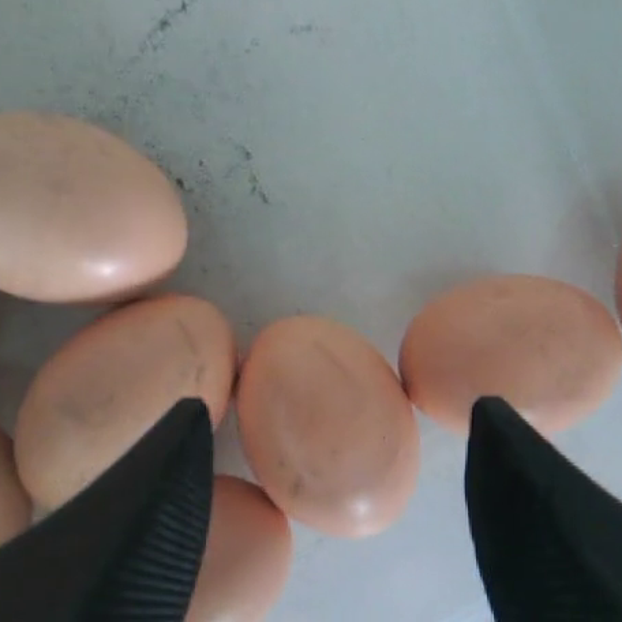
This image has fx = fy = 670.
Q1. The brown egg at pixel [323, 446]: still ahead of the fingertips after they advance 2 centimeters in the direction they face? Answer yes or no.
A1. yes

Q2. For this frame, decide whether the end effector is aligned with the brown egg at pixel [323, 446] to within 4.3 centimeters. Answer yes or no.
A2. yes

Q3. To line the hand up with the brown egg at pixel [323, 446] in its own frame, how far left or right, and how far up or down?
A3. 0.5 centimeters left, 2.2 centimeters down

